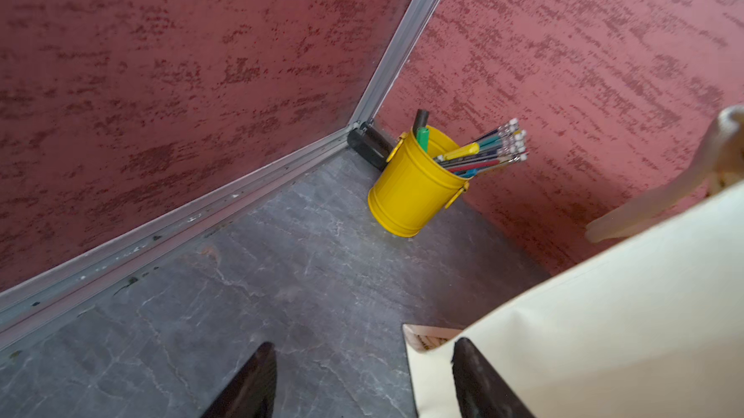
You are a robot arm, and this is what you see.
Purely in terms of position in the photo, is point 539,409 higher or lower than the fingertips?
Point 539,409 is lower in the photo.

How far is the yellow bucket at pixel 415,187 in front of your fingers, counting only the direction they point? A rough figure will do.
The yellow bucket at pixel 415,187: 25cm.

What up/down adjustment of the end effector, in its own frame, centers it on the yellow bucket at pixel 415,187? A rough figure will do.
Move 6cm down.

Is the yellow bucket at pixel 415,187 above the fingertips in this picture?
Yes.

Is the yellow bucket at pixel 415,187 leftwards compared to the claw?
no

